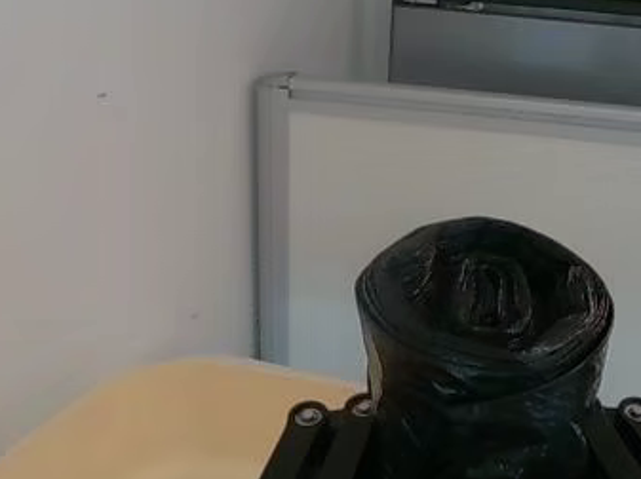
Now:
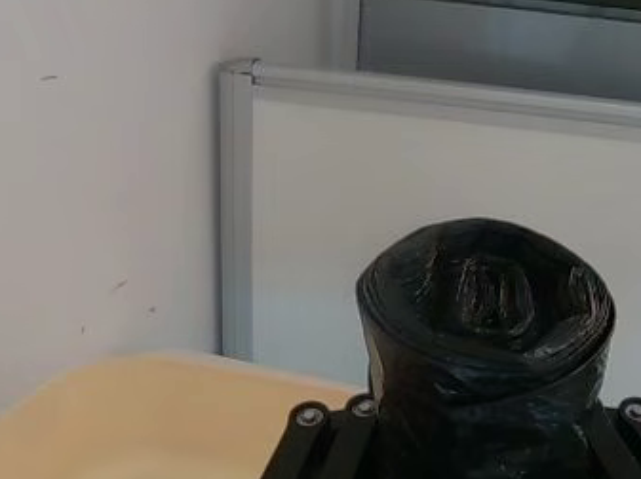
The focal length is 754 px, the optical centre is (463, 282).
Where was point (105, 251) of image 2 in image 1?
[149, 260]
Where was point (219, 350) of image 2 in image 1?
[256, 354]
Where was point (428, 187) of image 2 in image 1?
[458, 195]
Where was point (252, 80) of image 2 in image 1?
[288, 94]
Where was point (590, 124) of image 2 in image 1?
[616, 132]
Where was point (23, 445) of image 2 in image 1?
[76, 442]
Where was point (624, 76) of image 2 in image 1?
out of view
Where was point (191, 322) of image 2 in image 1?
[230, 327]
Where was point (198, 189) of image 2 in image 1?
[237, 199]
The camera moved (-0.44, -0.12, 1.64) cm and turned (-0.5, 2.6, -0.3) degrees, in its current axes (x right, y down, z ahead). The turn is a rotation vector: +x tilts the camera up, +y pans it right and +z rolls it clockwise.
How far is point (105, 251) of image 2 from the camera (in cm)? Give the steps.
In image 1: (149, 260)
Lens distortion: small
Without the rotation = (149, 260) rotated by (0.5, -2.6, 0.3) degrees = (108, 251)
Disparity in x = 108 - 105 = 3 px, too small to triangulate
Depth by eye ≈ 56.5 cm
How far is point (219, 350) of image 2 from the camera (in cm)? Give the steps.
In image 1: (256, 354)
Lens distortion: small
Without the rotation = (256, 354) rotated by (0.5, -2.6, 0.3) degrees = (219, 347)
Disparity in y = 347 - 350 = -3 px, too small to triangulate
Depth by eye ≈ 78.0 cm
